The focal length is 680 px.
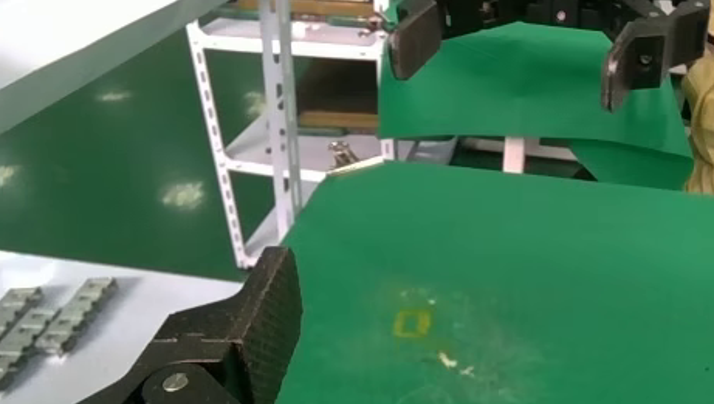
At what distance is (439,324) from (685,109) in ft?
3.597

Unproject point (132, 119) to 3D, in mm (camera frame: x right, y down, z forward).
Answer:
(-876, -325, 2872)

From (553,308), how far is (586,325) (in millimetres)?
34

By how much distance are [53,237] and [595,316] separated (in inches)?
79.19

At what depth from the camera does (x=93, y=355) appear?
2.371 ft

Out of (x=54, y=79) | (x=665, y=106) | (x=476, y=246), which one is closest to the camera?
(x=54, y=79)

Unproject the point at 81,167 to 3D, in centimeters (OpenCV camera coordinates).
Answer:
(-95.5, -11.7, 256.3)

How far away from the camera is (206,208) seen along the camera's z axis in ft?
7.640

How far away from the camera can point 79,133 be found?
109.40 inches

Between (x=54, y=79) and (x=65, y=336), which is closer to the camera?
(x=54, y=79)

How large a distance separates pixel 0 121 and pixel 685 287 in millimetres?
558

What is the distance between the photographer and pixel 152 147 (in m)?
2.678

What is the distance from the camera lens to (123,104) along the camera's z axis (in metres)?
2.980

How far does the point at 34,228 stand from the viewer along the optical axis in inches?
89.90

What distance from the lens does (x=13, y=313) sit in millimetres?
755

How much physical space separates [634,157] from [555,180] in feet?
2.208

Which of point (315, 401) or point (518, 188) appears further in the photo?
point (518, 188)

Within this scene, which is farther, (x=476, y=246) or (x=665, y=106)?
(x=665, y=106)

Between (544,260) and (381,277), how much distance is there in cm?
16.2

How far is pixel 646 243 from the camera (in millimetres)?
664

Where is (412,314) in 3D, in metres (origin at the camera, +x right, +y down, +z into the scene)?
(0.051, 0.100, 0.590)

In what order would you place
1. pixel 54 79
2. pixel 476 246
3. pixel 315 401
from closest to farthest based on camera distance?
pixel 54 79, pixel 315 401, pixel 476 246

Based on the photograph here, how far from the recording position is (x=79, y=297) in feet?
2.556
